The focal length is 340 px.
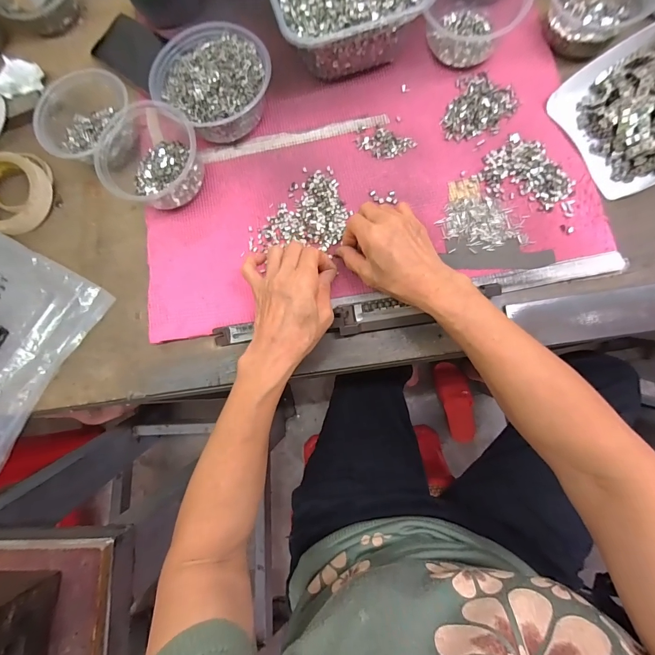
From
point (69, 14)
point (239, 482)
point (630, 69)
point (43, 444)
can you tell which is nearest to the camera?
point (239, 482)

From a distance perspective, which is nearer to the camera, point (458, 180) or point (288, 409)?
point (458, 180)

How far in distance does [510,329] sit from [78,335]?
1.537 feet

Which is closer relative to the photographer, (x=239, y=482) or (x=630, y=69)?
(x=239, y=482)

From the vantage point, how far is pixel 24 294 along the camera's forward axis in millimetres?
427

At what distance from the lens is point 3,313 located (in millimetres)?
429

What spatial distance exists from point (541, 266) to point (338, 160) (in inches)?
10.30

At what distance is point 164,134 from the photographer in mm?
432

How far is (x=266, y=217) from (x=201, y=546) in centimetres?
34.5

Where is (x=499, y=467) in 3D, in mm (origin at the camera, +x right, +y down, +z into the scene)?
(260, 212, 520)

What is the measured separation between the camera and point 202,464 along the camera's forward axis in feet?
1.056

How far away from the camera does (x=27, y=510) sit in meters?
0.591

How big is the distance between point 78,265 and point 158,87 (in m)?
0.234

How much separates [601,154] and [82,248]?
24.82 inches

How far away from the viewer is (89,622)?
38.6 cm

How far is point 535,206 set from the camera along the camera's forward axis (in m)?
0.387

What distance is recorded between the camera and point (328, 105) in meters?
0.438

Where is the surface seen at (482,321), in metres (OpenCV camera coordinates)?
(0.139, -0.006, 0.308)

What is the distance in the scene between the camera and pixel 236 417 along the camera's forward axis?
31.8 centimetres

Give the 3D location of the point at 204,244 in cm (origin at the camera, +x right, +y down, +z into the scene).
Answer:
(-14.8, -10.0, 41.4)

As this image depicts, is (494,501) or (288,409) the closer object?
(494,501)

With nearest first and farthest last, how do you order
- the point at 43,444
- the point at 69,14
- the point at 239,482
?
the point at 239,482, the point at 69,14, the point at 43,444

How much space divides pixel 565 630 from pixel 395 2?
22.96 inches
